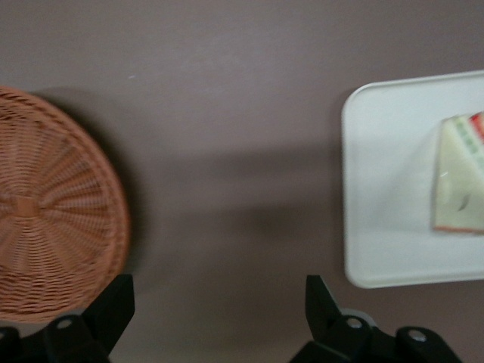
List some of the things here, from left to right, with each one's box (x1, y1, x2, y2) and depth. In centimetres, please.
round wicker basket: [0, 86, 129, 322], 37.8 cm
white rectangular tray: [343, 71, 484, 288], 34.7 cm

